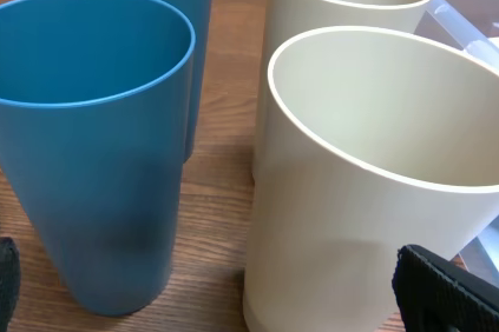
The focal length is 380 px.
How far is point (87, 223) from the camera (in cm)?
15.3
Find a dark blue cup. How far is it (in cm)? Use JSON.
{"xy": [69, 61], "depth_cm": 18.6}
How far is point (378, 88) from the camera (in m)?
0.171
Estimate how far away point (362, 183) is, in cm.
10.3
